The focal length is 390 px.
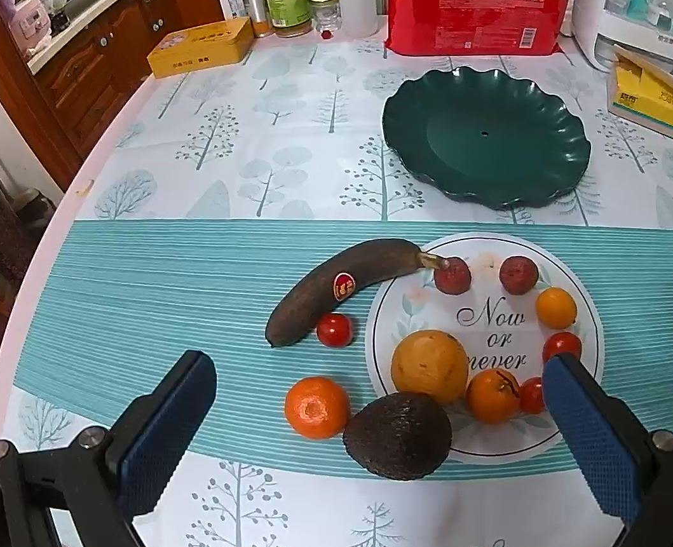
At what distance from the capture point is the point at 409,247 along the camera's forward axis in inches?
12.39

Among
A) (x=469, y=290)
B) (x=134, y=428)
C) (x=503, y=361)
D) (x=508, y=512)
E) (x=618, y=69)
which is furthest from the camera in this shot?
(x=618, y=69)

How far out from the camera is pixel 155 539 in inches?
9.41

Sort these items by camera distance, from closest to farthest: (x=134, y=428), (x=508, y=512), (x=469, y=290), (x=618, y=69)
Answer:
(x=134, y=428), (x=508, y=512), (x=469, y=290), (x=618, y=69)

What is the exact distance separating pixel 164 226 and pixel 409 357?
0.302 meters

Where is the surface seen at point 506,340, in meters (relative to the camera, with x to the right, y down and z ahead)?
(0.135, 0.056, 0.291)

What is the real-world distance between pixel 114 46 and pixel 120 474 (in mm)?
1808

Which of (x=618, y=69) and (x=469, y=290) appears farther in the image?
(x=618, y=69)

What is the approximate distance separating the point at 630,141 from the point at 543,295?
30.6 centimetres

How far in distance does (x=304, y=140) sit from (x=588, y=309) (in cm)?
35.6

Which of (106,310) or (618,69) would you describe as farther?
(618,69)

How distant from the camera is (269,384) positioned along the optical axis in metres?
0.301

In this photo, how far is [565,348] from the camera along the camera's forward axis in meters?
0.254

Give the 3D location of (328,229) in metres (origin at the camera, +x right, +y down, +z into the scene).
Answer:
(-0.007, -0.041, 0.370)

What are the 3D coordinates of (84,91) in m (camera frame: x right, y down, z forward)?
(-0.995, -0.667, 1.159)

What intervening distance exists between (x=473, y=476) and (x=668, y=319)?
0.235 meters

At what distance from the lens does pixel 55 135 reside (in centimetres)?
102.6

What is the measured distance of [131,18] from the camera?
52.10 inches

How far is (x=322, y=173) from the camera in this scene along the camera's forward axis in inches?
16.11

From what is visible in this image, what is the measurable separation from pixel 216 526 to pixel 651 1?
87.7 cm

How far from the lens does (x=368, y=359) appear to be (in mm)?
301

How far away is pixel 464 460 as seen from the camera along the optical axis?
25.0cm

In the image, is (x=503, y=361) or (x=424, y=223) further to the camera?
(x=424, y=223)
